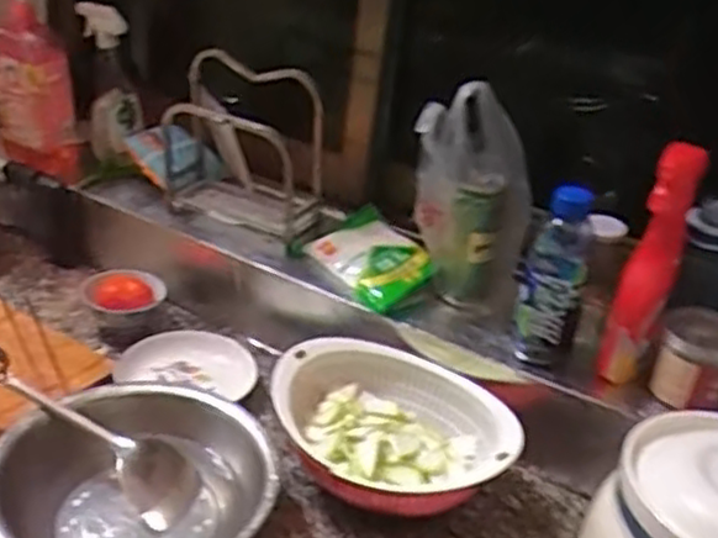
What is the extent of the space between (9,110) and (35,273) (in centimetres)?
24.4

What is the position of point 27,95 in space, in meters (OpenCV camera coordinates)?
(-0.468, -0.245, 1.192)

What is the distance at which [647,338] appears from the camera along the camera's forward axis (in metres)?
0.919

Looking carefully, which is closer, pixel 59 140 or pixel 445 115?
pixel 445 115

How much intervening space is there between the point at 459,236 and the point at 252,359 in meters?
0.311

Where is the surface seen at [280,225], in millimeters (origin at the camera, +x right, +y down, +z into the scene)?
(-106, -59, 1142)

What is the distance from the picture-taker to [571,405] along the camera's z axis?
103.4 centimetres

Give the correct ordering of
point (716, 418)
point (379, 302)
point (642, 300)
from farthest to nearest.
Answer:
1. point (379, 302)
2. point (642, 300)
3. point (716, 418)

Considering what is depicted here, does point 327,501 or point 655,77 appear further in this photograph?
point 655,77

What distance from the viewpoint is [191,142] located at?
1.211 meters

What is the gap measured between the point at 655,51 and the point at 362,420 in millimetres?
1420

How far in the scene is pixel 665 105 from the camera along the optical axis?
2062 mm

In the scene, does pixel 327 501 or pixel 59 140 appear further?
pixel 59 140

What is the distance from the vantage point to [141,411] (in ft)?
3.047

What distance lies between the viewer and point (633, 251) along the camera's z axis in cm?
93.9

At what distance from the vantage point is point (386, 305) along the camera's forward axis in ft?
3.428

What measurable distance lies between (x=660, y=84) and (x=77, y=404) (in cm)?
175.9

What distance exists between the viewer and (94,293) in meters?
1.148

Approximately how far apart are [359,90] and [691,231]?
19.59 inches

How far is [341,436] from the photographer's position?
912 mm

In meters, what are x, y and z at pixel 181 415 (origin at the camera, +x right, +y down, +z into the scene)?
(-0.196, 0.162, 0.931)

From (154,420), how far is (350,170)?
494 mm

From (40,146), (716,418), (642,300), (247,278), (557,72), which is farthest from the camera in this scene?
(557,72)
